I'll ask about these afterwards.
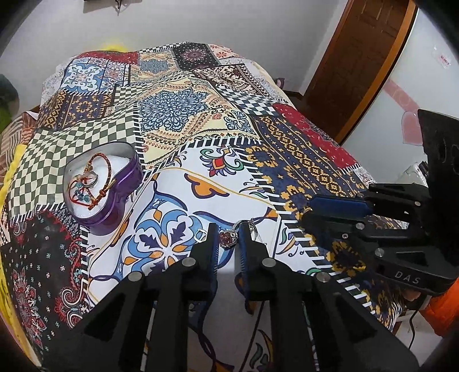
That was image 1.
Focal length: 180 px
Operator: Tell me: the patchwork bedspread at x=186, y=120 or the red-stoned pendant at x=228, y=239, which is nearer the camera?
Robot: The red-stoned pendant
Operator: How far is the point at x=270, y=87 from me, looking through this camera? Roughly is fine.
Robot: Around 509 mm
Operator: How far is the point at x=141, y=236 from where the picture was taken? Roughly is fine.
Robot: Around 120 mm
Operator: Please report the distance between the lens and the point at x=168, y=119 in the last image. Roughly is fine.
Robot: Around 242 mm
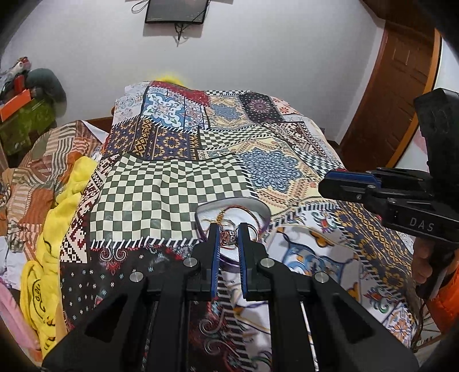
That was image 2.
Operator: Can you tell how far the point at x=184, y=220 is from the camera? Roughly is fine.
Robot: Around 247 mm
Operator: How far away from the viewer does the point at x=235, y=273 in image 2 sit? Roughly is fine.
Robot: Around 198 mm
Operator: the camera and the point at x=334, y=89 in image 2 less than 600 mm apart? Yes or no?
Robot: No
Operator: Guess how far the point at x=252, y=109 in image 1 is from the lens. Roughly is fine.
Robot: Around 311 mm
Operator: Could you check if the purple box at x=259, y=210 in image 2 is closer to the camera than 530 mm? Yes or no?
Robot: Yes
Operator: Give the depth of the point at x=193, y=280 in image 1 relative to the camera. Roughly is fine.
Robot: Around 70 mm
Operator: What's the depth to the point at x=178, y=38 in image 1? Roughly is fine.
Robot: Around 914 mm
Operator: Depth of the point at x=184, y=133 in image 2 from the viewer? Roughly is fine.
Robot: Around 441 mm
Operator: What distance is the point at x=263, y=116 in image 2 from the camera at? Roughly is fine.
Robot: Around 666 mm
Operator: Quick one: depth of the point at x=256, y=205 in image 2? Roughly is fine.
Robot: Around 246 mm
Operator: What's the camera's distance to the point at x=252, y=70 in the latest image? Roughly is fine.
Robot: Around 1196 mm
